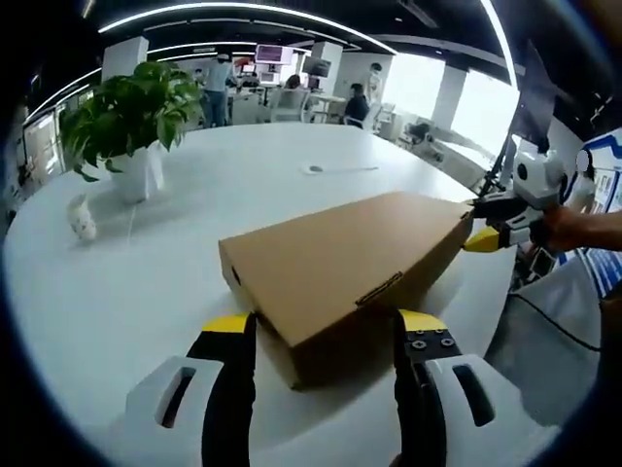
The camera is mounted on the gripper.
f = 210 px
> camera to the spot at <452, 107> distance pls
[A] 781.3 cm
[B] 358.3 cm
[B] 358.3 cm
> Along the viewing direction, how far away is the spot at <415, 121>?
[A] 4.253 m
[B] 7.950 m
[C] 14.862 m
[A] 4.253 m
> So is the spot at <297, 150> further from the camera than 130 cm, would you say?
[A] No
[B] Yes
[A] No
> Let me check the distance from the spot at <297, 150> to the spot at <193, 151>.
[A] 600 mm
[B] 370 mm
[B] 370 mm
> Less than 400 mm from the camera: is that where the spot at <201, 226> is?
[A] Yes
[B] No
[A] Yes
